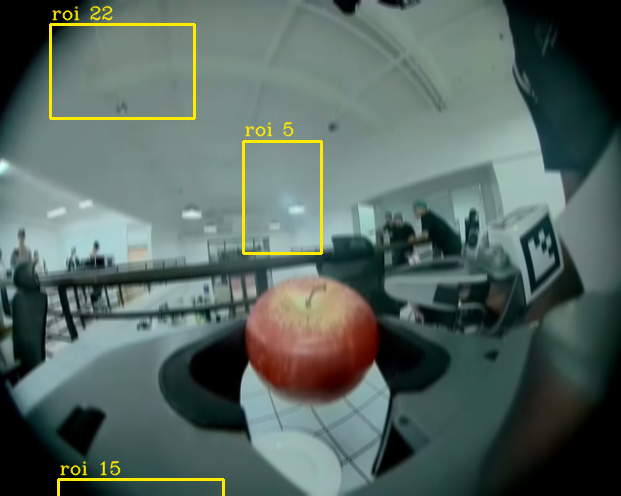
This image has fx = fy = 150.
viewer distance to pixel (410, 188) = 3.01 meters
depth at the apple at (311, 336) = 0.07 meters
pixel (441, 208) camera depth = 3.39 meters
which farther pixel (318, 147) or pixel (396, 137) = pixel (318, 147)
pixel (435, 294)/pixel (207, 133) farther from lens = pixel (207, 133)
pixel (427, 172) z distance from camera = 2.32 meters
